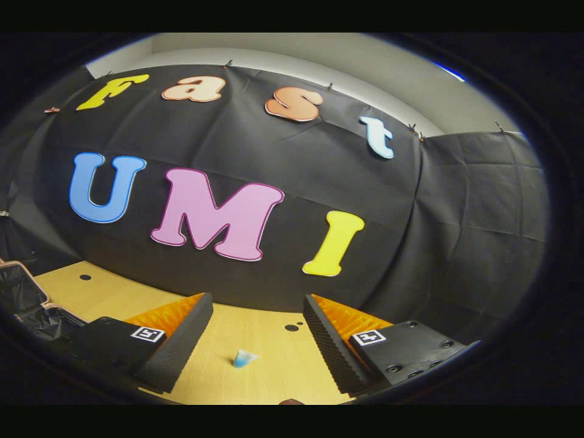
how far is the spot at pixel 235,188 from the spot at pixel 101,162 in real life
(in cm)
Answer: 55.1 centimetres
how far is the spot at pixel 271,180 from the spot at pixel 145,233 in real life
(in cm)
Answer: 51.5 centimetres
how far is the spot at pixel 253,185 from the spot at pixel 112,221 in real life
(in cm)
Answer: 57.3 centimetres
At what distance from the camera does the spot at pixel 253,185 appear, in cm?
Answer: 61.5 centimetres
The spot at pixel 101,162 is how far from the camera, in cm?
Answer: 41.4 centimetres
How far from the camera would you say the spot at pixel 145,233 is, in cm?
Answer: 55.6 centimetres
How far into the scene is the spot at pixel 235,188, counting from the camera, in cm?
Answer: 60.4 centimetres
